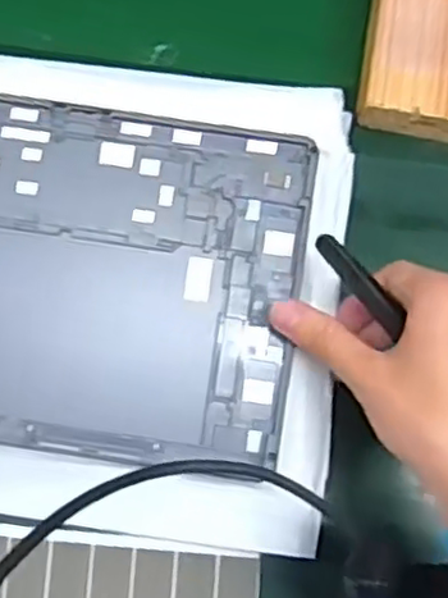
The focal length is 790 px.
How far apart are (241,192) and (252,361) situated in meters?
0.08

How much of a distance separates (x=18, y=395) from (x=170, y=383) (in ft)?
0.24

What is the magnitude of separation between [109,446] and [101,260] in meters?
0.09

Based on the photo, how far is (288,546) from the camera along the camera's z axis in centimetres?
38.3

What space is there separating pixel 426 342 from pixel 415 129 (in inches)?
6.67

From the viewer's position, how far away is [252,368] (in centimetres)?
39.0

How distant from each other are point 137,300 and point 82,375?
46 millimetres

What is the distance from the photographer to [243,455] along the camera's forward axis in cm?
38.0

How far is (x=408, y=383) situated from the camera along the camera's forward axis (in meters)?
0.33

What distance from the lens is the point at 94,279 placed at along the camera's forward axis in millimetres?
386

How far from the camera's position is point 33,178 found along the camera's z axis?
1.268ft

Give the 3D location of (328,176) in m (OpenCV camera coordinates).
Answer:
(0.050, -0.060, 0.404)

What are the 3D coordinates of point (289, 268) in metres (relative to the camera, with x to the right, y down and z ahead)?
(0.031, -0.014, 0.393)

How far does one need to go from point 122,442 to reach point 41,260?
3.81 inches

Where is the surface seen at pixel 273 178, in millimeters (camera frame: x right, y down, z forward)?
(23, -58, 398)

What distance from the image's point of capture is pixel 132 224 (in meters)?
0.39

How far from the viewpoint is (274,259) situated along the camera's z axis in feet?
1.29

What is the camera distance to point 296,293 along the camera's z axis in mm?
392
